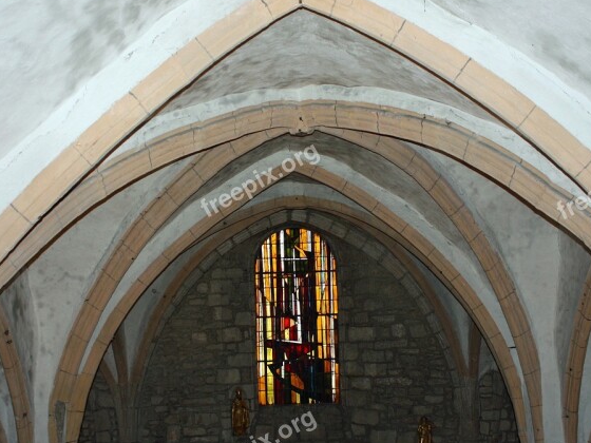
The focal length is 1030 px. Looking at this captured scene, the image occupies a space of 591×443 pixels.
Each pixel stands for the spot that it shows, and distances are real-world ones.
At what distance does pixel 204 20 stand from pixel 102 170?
5.57ft

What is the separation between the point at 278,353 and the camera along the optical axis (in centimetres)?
1429

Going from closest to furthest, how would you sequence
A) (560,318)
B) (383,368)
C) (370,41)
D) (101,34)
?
(101,34)
(370,41)
(560,318)
(383,368)

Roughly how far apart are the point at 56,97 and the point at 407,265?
28.4ft

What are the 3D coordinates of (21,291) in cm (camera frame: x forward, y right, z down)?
(908, -243, 62)

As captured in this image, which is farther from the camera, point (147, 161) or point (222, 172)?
point (222, 172)

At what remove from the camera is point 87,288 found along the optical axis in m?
9.17

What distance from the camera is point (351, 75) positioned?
23.4 ft

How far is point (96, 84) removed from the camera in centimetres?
553

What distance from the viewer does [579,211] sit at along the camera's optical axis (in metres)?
6.69

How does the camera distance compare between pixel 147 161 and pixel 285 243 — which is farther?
pixel 285 243

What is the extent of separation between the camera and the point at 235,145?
27.2 ft

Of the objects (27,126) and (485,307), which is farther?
(485,307)

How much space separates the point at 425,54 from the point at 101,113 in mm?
1820

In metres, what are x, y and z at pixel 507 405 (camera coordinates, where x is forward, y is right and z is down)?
(13.82, 2.84, 2.47)

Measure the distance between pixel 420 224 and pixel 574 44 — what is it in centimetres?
504

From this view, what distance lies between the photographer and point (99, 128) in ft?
18.7

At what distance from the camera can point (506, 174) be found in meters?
6.95

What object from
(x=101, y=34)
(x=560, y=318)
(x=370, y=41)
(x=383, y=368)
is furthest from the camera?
(x=383, y=368)

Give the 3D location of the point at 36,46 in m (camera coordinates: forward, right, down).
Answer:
(4.80, -1.22, -0.82)

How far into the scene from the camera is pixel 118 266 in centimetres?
900

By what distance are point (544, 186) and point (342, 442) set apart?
7906 millimetres

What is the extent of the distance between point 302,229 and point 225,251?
1122mm
